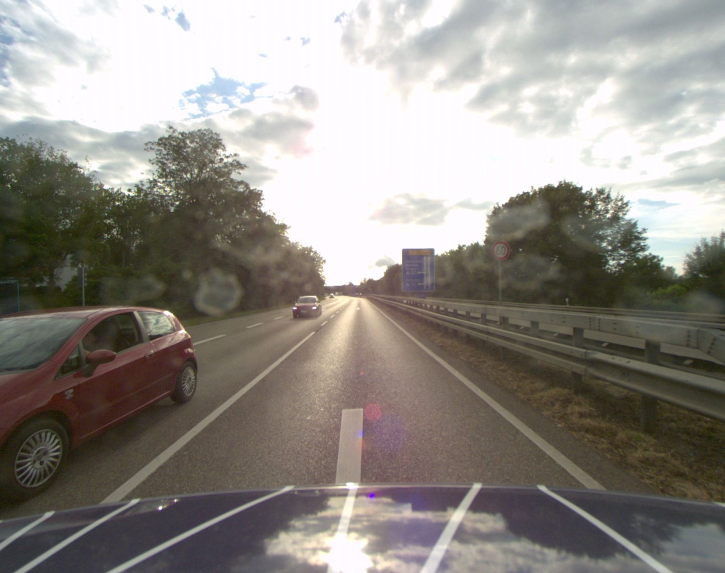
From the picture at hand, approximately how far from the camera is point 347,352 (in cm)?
1006

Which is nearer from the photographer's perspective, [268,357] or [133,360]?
[133,360]

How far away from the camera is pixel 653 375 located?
3.77 metres

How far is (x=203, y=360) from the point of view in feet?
31.7

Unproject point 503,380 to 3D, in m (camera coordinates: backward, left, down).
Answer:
(-6.35, -2.45, 1.64)

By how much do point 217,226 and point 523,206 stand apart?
30.4m

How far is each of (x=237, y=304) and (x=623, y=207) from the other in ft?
118

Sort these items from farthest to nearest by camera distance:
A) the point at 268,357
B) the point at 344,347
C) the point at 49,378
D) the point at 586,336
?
the point at 344,347 → the point at 268,357 → the point at 586,336 → the point at 49,378

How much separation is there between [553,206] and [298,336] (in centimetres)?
2799

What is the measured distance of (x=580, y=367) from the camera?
14.3ft

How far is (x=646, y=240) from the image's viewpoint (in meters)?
31.0

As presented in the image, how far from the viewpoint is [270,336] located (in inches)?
578

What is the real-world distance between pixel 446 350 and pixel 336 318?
1440 centimetres

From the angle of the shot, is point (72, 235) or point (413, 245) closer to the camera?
point (413, 245)

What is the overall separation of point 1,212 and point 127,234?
20.7m

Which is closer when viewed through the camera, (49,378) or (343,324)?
(49,378)

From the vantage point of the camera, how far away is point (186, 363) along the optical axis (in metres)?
5.17

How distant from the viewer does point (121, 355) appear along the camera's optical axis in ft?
14.5

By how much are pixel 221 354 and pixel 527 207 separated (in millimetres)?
33034

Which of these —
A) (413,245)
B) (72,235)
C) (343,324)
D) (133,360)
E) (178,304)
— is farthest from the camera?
(72,235)

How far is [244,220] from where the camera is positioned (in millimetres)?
40742

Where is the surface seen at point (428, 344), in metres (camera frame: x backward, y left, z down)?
(-11.26, -2.02, 1.81)

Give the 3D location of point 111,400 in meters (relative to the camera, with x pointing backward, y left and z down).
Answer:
(-3.62, 2.56, 1.17)
